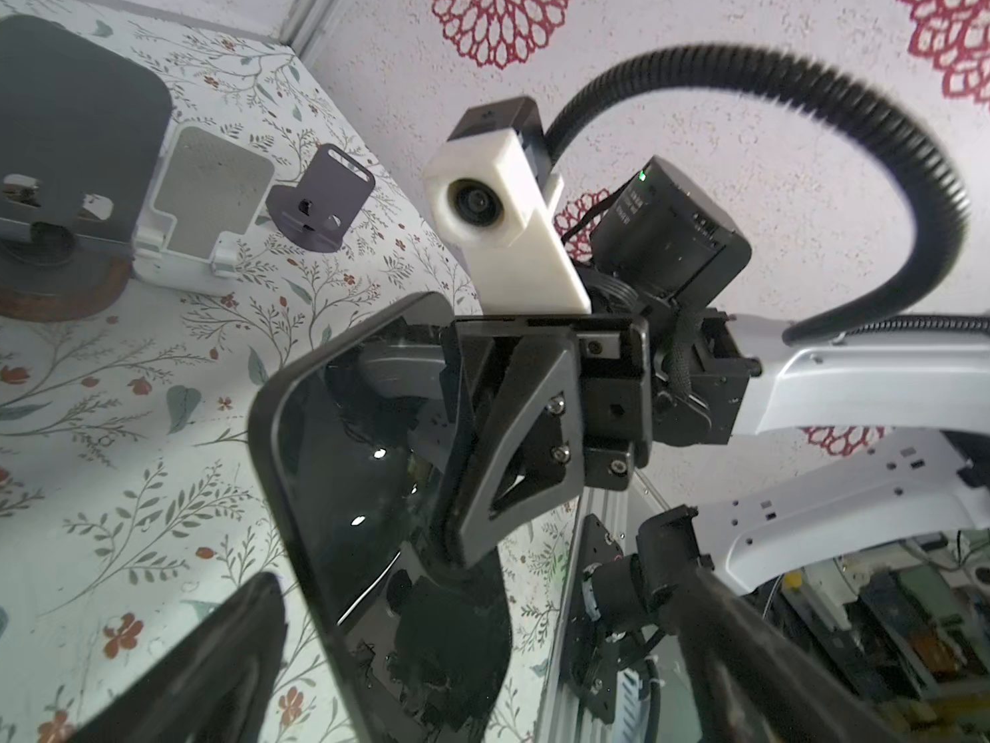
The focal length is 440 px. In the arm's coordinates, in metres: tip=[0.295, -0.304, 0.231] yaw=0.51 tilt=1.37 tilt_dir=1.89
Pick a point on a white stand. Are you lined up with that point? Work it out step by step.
White stand: pixel (203, 214)
Spot straight below the gripper: (382, 642)
Offset right in the picture ~ -0.110 m
Offset up in the picture ~ 0.261 m
Picture right, in the arm's axes = (cos(yaw), sin(yaw)) = (cos(0.51), sin(0.51)) = (0.873, 0.488)
Picture up, in the arm's axes = (-sin(yaw), cos(yaw)) = (-0.488, 0.873)
Move = offset right * picture right + offset up * picture up = -0.110 * (0.873, 0.488) + 0.261 * (-0.488, 0.873) = (-0.223, 0.174) m
Target = tip + move = (0.295, -0.304) + (-0.223, 0.174) = (0.072, -0.130) m
Distance to move = sqrt((-0.223)**2 + 0.174**2) = 0.283 m
Lined up (within 0.02 m)? 0.283 >= 0.02, so no
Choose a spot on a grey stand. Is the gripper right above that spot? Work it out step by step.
Grey stand: pixel (59, 151)
Spot straight below the gripper: (382, 642)
Offset right in the picture ~ -0.166 m
Offset up in the picture ~ 0.193 m
Picture right, in the arm's axes = (cos(yaw), sin(yaw)) = (cos(0.51), sin(0.51)) = (0.873, 0.488)
Picture up, in the arm's axes = (-sin(yaw), cos(yaw)) = (-0.488, 0.873)
Move = offset right * picture right + offset up * picture up = -0.166 * (0.873, 0.488) + 0.193 * (-0.488, 0.873) = (-0.239, 0.087) m
Target = tip + move = (0.295, -0.304) + (-0.239, 0.087) = (0.056, -0.217) m
Distance to move = sqrt((-0.239)**2 + 0.087**2) = 0.254 m
Lined up (within 0.02 m)? 0.254 >= 0.02, so no
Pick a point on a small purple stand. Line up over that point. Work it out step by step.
Small purple stand: pixel (322, 199)
Spot straight below the gripper: (382, 642)
Offset right in the picture ~ -0.048 m
Offset up in the picture ~ 0.366 m
Picture right, in the arm's axes = (cos(yaw), sin(yaw)) = (cos(0.51), sin(0.51)) = (0.873, 0.488)
Picture up, in the arm's axes = (-sin(yaw), cos(yaw)) = (-0.488, 0.873)
Move = offset right * picture right + offset up * picture up = -0.048 * (0.873, 0.488) + 0.366 * (-0.488, 0.873) = (-0.221, 0.296) m
Target = tip + move = (0.295, -0.304) + (-0.221, 0.296) = (0.074, -0.008) m
Distance to move = sqrt((-0.221)**2 + 0.296**2) = 0.369 m
Lined up before moving (within 0.02 m)? 0.369 >= 0.02, so no
